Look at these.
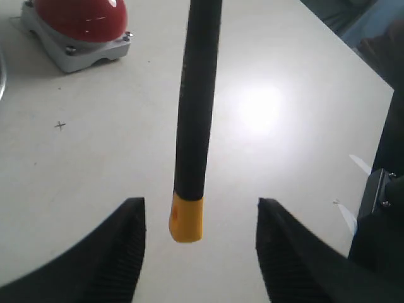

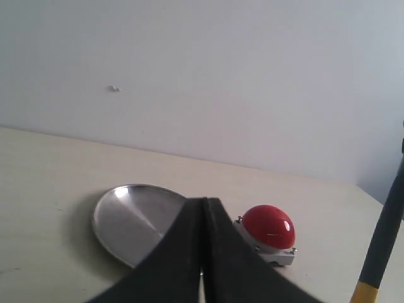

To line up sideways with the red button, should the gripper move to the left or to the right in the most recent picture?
right
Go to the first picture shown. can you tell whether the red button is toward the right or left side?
left
